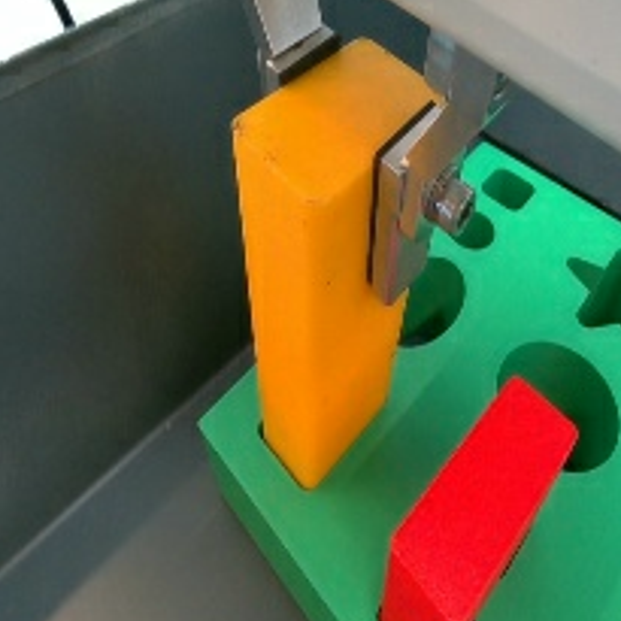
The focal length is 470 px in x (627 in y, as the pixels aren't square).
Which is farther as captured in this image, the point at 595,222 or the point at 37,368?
the point at 595,222

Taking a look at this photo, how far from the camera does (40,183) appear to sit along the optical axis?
207 millimetres

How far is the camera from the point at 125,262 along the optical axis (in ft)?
0.78

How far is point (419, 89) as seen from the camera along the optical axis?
124mm

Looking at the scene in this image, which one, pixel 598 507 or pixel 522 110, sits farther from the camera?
pixel 522 110

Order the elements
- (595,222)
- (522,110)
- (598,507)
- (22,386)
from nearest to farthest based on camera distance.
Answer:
(598,507)
(22,386)
(595,222)
(522,110)

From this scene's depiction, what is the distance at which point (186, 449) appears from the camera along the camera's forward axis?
26.1 centimetres

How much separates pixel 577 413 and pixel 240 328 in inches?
7.44

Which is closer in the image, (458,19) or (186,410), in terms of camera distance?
(458,19)

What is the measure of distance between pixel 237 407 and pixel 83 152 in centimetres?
11.0

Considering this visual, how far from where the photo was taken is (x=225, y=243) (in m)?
0.27

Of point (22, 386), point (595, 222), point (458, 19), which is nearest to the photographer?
point (458, 19)

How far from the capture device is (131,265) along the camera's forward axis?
24.0 cm

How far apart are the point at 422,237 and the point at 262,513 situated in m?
0.11

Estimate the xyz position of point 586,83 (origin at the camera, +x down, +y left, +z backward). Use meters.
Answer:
(-0.025, -0.040, -0.066)

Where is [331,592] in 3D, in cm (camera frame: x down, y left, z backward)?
(7.7, -0.8, -17.1)

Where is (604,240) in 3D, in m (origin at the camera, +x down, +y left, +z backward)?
(-0.029, -0.165, -0.257)

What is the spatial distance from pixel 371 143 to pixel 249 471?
4.84 inches

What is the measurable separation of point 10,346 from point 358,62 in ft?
0.59

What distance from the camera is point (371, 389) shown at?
18.8 centimetres

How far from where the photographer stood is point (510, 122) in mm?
382

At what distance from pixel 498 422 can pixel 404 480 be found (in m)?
0.06

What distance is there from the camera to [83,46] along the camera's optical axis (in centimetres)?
20.5
